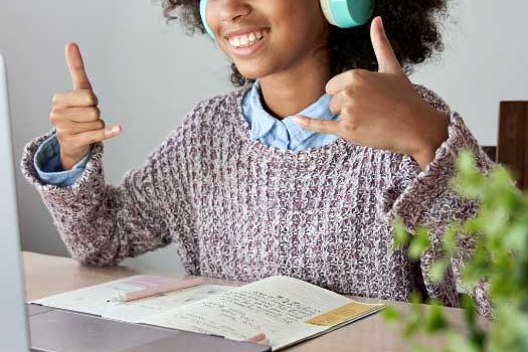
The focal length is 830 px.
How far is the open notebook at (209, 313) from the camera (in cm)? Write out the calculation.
Edges: (33, 302), (382, 304)
Actual span across the view ≈ 34.3 cm
Span in the image = √((382 - 33)² + (304 - 302)²) = 349 px
Depth = focal length × actual span / span in the image = 830 × 34.3 / 349 = 81.6 cm
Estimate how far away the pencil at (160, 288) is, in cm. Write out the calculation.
Edges: (117, 298), (204, 281)
Actual span across the view ≈ 9.8 cm
Span in the image = √((204 - 117)² + (298 - 281)²) = 89 px
Depth = focal length × actual span / span in the image = 830 × 9.8 / 89 = 91.4 cm
